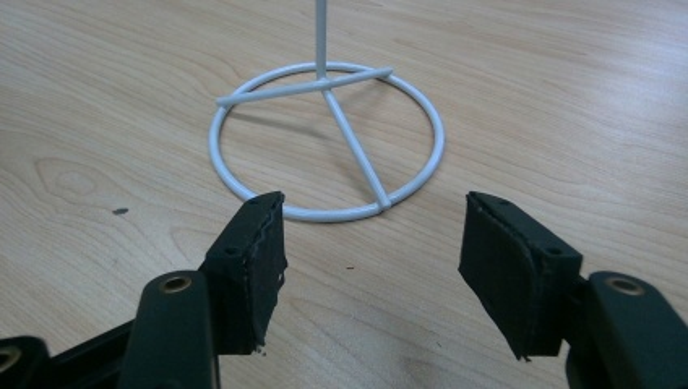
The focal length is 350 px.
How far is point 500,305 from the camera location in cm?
8.4

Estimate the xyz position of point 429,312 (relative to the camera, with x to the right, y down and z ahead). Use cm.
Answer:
(3.5, 4.8, 14.2)

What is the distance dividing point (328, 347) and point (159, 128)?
162mm

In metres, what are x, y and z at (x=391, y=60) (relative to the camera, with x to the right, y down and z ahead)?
(0.036, -0.100, 0.263)

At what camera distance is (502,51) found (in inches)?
10.86

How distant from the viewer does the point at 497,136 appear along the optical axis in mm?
211

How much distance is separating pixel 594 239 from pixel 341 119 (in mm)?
136

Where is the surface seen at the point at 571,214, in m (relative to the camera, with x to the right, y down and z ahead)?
(0.114, 0.010, 0.175)

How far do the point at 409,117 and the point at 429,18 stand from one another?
144 mm

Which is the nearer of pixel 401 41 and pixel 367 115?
pixel 367 115

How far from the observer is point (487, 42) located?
28.4 centimetres

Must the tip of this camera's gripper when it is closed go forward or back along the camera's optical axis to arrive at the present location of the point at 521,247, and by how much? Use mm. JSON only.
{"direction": "back", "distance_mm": 37}

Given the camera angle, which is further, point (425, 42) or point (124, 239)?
point (425, 42)

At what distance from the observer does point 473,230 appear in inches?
3.79

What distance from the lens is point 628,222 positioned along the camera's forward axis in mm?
172

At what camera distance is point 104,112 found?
0.218 metres

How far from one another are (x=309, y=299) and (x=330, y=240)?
0.096ft

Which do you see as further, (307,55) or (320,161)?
(307,55)

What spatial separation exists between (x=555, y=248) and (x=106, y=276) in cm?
16.5

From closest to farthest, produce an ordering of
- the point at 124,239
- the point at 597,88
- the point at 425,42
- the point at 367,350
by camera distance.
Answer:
the point at 367,350 < the point at 124,239 < the point at 597,88 < the point at 425,42

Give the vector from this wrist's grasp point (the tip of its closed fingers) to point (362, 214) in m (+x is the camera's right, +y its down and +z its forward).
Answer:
(0.000, 0.003, 0.056)

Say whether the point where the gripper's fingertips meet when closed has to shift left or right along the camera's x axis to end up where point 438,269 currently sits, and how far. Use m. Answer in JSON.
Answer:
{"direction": "right", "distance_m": 0.033}

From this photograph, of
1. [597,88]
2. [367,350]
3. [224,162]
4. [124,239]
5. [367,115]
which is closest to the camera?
[367,350]

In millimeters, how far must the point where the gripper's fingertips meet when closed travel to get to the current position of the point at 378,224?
57

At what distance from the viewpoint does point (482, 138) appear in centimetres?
21.0

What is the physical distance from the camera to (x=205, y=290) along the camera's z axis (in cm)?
6.5

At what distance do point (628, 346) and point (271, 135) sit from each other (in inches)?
7.32
